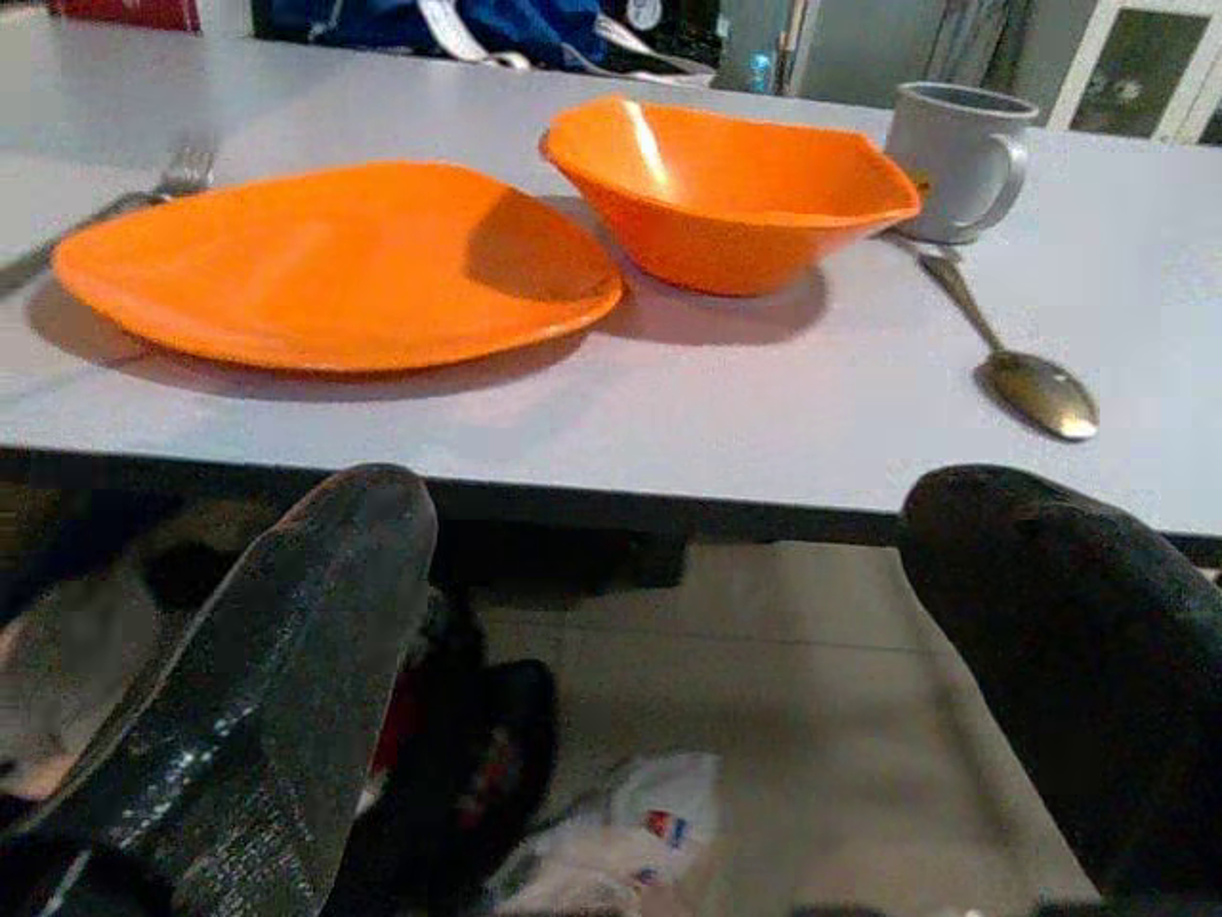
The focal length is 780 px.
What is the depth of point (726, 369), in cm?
31.1
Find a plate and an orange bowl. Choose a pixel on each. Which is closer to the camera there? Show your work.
Plate: pixel (379, 266), depth ≈ 35.0 cm
Orange bowl: pixel (808, 195), depth ≈ 42.4 cm
Compare the depths: 35.0 < 42.4
Closer: plate
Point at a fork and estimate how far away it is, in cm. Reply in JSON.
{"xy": [188, 172], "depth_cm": 40.5}
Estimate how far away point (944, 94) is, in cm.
48.9
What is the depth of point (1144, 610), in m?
0.065
